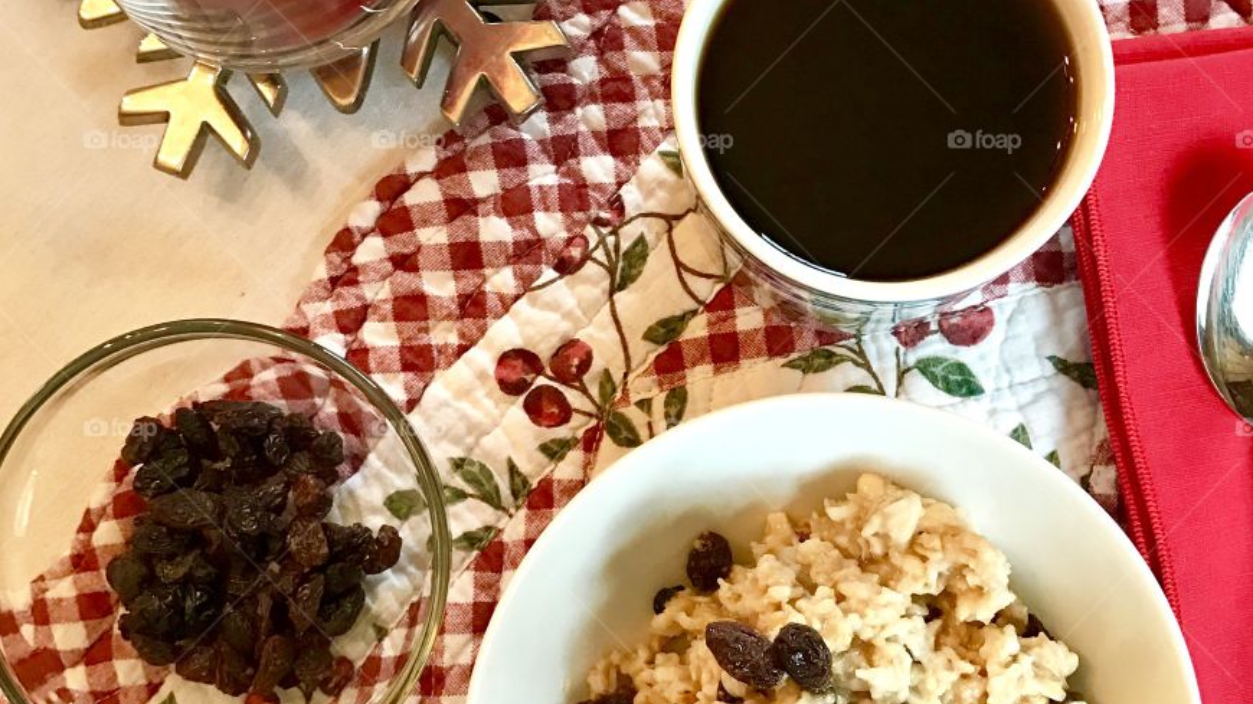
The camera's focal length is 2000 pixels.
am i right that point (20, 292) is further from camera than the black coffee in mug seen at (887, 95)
Yes.
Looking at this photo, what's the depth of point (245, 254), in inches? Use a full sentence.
From the lens, point (245, 254) is about 18.6 inches away.
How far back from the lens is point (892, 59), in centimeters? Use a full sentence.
From where the picture was taken, point (892, 59) is about 40.9 centimeters away.
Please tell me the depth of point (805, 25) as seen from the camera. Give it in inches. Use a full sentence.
In camera coordinates, point (805, 25) has a depth of 16.1 inches.
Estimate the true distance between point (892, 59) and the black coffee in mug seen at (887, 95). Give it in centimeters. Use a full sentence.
The real-world distance between point (892, 59) and the black coffee in mug seen at (887, 95) is approximately 0.8 centimeters.
